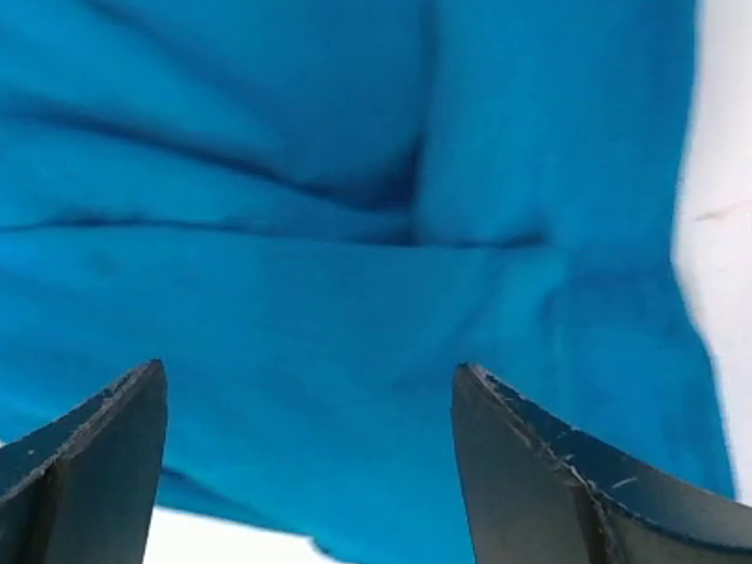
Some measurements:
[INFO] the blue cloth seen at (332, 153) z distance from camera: 21.6 cm
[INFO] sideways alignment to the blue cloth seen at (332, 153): Right 0.7 cm
